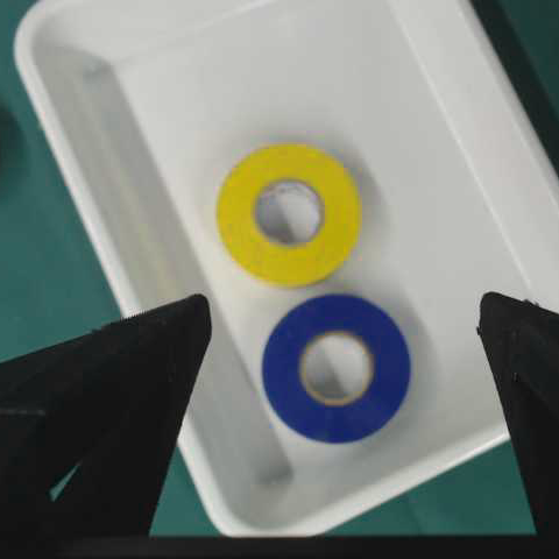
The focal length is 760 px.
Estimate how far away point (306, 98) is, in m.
0.415
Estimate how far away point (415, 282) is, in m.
0.407
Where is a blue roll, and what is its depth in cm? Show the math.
Position in the image: (355, 419)
Opposite edges: (336, 295), (336, 443)
Apparent span = 443 - 295 = 148 px
Physical span: about 7.3 cm
Depth = focal length * physical span / apparent span = 760 * 7.3 / 148 = 37.5 cm
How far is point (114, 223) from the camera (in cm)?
36.2
